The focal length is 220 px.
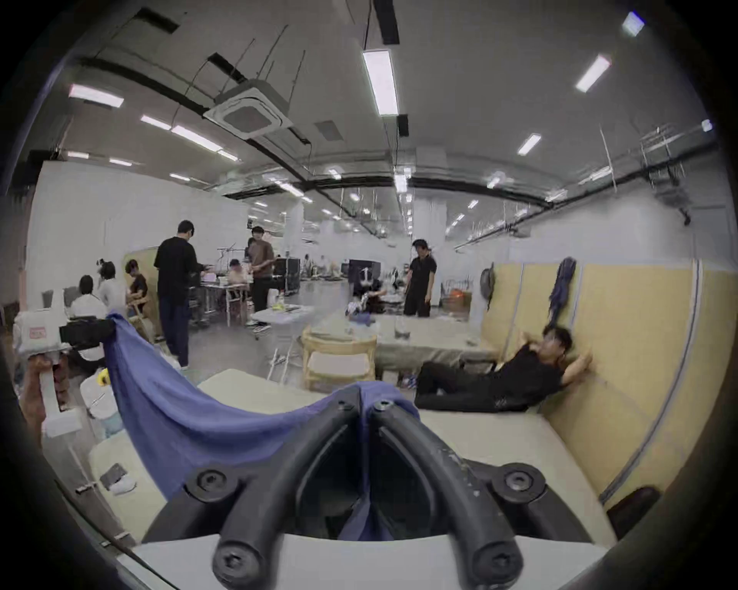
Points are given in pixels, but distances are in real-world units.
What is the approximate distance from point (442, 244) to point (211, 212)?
6.87m

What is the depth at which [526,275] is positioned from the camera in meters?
1.94

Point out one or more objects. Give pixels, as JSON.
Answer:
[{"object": "long ceiling lamp", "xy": [382, 82]}]

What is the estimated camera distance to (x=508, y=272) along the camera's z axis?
2396 mm

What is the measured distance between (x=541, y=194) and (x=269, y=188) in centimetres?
956.3

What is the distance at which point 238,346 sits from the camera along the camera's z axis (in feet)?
8.97

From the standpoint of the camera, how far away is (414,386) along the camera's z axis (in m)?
2.08

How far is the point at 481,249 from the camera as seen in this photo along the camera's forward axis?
3546 mm

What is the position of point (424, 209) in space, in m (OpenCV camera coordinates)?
(1.725, -2.691, 6.339)

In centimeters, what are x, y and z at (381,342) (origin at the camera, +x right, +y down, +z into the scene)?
(11.8, 45.0, 206.4)

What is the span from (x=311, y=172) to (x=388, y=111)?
482.1 cm

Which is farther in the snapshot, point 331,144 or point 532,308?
point 331,144

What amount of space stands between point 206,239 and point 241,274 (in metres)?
2.24

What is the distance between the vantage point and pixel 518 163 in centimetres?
543.1

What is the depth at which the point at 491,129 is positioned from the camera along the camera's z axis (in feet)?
13.75

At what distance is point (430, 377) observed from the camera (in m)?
1.49

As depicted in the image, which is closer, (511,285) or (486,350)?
(486,350)

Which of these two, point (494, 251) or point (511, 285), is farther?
point (494, 251)
